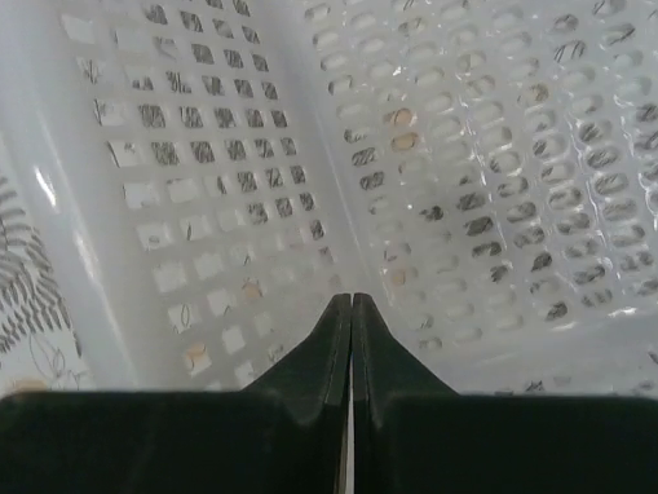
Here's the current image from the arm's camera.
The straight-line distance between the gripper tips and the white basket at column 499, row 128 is 89mm.
